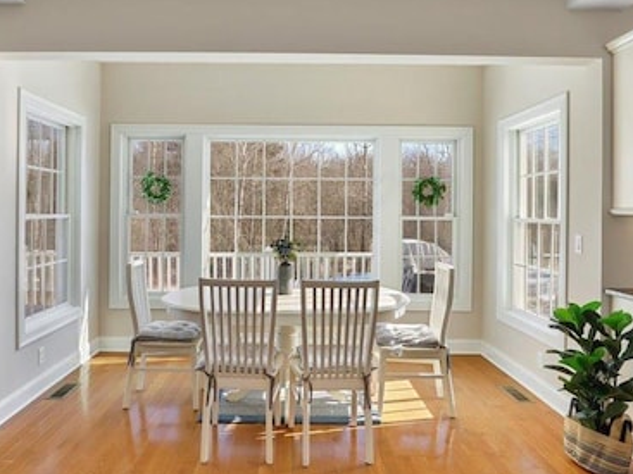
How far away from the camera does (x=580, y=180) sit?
166 inches

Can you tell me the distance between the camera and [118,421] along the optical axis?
4.14 m

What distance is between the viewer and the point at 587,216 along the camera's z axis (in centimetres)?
410

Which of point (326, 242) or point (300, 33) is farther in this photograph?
point (326, 242)

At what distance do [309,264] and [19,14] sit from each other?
134 inches

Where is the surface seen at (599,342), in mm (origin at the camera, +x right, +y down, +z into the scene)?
(1480, 550, 3482)

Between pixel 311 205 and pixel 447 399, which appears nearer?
pixel 447 399

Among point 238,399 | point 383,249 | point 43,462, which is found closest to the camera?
point 43,462

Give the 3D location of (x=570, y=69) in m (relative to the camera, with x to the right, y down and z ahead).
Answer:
(1.66, -1.10, 4.30)

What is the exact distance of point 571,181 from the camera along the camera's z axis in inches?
171

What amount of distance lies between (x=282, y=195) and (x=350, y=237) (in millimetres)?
776

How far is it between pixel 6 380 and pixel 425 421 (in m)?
2.73

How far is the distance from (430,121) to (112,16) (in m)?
3.30

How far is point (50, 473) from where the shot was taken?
10.9ft

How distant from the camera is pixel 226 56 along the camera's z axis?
3814 mm

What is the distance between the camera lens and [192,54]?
379 cm

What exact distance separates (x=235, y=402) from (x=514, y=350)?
2.37 m

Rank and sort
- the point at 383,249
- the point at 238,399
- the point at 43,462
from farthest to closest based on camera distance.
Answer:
the point at 383,249 → the point at 238,399 → the point at 43,462

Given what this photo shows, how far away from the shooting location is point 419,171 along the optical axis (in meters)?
6.24

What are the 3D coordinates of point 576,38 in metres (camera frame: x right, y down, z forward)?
(1.56, -1.19, 3.91)

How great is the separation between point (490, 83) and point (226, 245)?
113 inches

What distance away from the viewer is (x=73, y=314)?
5.40m

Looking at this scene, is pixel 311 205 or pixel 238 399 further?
pixel 311 205
